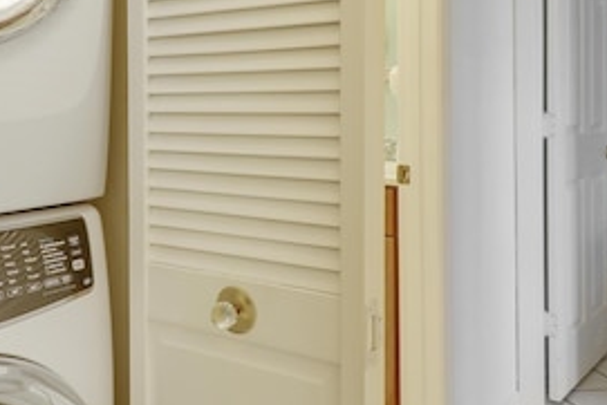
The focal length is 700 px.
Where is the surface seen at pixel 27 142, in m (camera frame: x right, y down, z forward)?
(-0.36, -0.08, 0.87)

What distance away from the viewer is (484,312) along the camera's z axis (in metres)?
2.45

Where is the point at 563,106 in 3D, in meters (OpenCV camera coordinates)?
(0.95, -0.37, 2.78)

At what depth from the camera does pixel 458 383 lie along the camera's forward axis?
7.38 feet

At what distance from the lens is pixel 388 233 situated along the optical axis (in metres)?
2.28

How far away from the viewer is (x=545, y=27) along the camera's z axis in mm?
2721

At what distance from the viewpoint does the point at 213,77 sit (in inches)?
37.9

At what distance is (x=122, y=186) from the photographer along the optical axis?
3.50 ft

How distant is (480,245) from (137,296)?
60.6 inches

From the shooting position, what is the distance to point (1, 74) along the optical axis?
2.66ft

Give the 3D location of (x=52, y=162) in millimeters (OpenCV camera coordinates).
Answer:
(-337, -54, 909)

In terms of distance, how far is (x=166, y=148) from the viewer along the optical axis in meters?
1.01

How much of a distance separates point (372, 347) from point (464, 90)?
4.72ft

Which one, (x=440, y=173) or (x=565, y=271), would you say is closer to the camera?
(x=440, y=173)

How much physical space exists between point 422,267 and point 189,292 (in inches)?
47.1

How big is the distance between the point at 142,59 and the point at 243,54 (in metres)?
0.18

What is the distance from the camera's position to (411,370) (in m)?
2.18

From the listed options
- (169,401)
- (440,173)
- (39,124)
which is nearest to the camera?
(39,124)

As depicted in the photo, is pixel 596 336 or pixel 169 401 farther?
pixel 596 336

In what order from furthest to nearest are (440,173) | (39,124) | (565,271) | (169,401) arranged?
(565,271) → (440,173) → (169,401) → (39,124)

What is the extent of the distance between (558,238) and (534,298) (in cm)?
25

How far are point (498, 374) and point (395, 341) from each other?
0.50m

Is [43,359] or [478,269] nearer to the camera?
[43,359]
